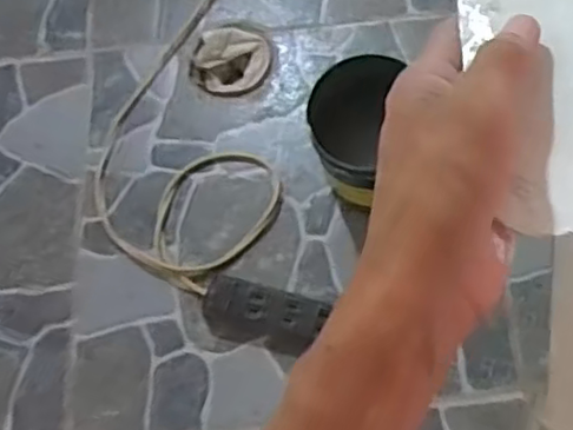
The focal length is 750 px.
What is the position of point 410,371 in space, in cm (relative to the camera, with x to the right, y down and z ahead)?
(4.4, 5.3, 26.3)

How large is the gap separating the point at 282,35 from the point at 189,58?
0.325 ft

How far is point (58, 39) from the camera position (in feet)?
2.73

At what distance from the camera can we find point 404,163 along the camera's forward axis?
10.65 inches

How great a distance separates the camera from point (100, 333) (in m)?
0.72

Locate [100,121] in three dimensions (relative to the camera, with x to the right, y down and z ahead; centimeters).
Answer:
(-17.9, -9.6, 79.0)

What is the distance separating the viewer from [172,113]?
30.90 inches

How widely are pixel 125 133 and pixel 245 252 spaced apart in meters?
0.18

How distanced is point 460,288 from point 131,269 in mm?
503

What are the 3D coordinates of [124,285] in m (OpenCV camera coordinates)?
(-0.140, 0.060, 0.728)

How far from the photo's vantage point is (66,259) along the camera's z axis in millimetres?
747

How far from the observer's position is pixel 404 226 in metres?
0.26

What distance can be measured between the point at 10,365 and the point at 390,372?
54.0 centimetres

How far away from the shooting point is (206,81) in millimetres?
793

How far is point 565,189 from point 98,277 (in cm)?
53.8

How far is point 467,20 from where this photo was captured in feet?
1.06

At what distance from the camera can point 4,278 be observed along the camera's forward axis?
29.35 inches
